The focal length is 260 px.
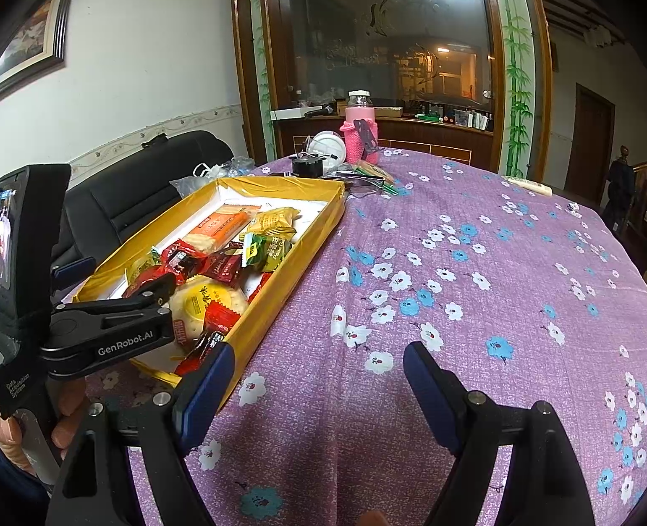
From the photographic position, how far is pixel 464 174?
1.691 feet

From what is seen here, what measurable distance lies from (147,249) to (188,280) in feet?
0.43

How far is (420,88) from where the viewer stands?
1.08 metres

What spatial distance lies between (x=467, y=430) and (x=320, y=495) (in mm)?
93

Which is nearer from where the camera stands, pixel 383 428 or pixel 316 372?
pixel 383 428

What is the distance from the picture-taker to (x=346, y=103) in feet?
4.29

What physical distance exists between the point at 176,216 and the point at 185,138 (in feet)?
3.87

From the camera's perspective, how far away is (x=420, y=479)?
0.317ft

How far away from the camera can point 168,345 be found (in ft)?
0.59

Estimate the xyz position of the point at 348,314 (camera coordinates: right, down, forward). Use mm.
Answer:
(20, 41, 205)

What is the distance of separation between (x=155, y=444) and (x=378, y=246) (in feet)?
0.90

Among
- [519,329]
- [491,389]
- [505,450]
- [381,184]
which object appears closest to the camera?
[505,450]

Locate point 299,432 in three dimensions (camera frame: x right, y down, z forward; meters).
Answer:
(-0.014, 0.099, 0.128)

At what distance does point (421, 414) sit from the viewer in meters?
0.13

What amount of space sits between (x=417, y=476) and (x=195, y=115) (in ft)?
6.16

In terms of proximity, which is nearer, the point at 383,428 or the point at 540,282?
the point at 383,428

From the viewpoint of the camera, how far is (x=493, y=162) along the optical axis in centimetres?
96.8

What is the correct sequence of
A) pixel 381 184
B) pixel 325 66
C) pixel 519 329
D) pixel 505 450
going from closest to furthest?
pixel 505 450, pixel 519 329, pixel 381 184, pixel 325 66

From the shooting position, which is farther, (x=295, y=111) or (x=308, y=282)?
(x=295, y=111)

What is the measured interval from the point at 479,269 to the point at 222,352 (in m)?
0.27

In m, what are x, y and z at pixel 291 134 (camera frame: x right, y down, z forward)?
(-0.186, -0.762, 1.391)

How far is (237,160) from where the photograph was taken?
1.18 metres

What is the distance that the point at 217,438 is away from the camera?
0.12 meters
